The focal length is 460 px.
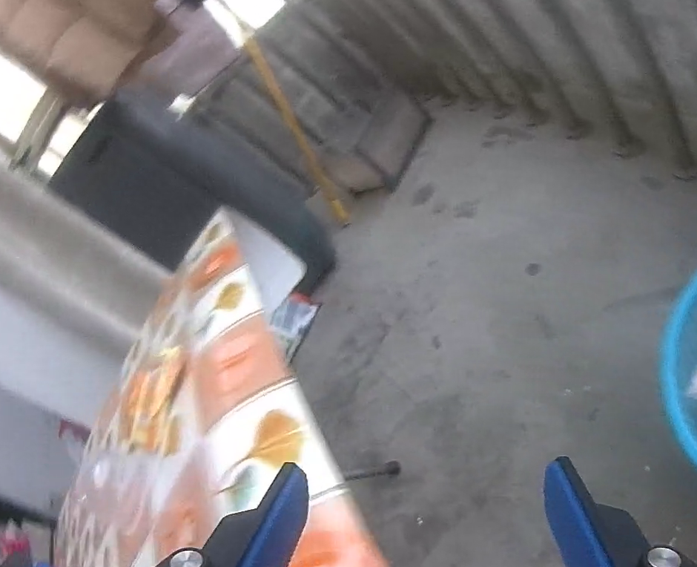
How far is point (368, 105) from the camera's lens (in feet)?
4.911

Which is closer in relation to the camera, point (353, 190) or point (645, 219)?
point (645, 219)

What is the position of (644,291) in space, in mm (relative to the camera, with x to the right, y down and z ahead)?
(425, -3, 566)

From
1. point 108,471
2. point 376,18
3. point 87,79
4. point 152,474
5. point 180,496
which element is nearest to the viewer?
point 180,496

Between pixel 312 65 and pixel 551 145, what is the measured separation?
998mm

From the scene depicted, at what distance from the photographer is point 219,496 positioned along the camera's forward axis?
0.227 metres

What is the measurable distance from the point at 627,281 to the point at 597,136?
387mm

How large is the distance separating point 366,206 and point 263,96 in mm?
625

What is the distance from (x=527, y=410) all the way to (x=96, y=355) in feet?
3.426

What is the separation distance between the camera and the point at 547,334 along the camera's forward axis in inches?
25.76

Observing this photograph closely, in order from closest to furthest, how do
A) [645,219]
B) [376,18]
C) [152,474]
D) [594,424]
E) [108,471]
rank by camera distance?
[152,474], [108,471], [594,424], [645,219], [376,18]

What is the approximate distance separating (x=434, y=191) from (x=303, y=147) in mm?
461

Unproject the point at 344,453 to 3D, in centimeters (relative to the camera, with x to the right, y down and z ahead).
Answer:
(-1.4, 32.4, 84.2)

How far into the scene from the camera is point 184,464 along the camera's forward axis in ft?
0.908

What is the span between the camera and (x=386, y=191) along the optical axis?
1.292 meters

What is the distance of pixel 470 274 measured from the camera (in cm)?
85.8

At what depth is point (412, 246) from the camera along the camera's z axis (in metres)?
1.046

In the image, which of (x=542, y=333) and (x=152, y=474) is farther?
(x=542, y=333)

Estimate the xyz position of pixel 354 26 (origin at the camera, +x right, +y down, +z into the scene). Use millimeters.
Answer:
(-17, -881, 1389)

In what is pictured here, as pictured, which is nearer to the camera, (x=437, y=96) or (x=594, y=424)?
(x=594, y=424)

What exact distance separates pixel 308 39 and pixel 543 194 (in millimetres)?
1123

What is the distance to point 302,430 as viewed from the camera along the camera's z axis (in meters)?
0.238

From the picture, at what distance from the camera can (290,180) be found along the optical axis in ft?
5.510
